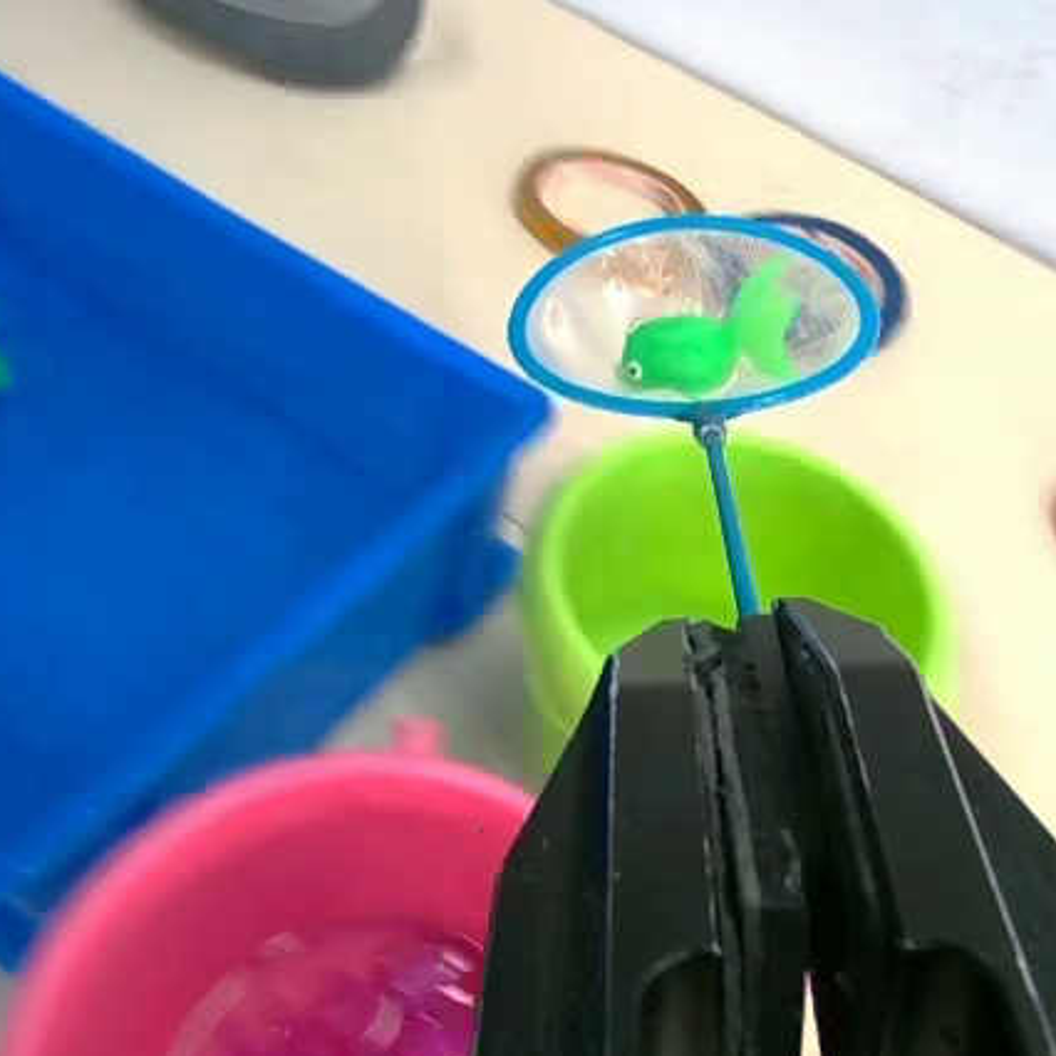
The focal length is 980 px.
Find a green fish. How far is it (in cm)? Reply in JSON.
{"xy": [685, 353], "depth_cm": 19.5}
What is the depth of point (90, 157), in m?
0.346
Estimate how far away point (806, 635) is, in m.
0.080
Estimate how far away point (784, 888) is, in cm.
6.1
